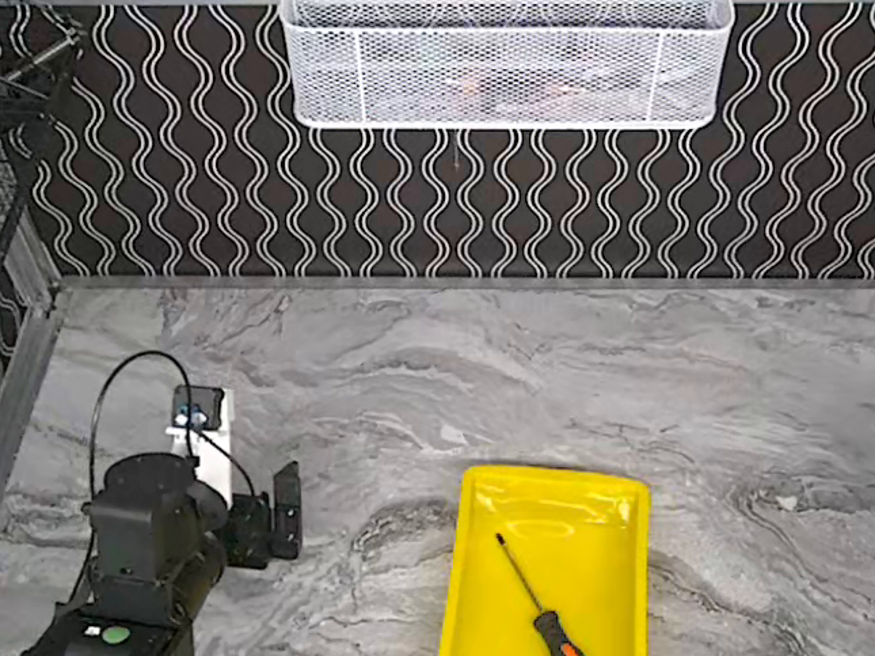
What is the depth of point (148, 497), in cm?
62.7
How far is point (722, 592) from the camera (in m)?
0.976
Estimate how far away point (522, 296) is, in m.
1.226
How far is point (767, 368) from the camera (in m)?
1.148
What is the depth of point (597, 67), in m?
0.969
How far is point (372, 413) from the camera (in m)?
1.113
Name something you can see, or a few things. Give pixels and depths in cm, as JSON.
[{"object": "white wire mesh basket", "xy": [502, 42], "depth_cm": 61.7}, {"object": "yellow plastic bin", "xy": [582, 543], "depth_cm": 100.7}]
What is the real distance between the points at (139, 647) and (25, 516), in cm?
48.9
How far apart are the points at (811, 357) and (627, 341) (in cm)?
21.0
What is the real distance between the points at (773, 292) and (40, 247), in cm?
89.0
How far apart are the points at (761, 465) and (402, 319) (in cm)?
44.2
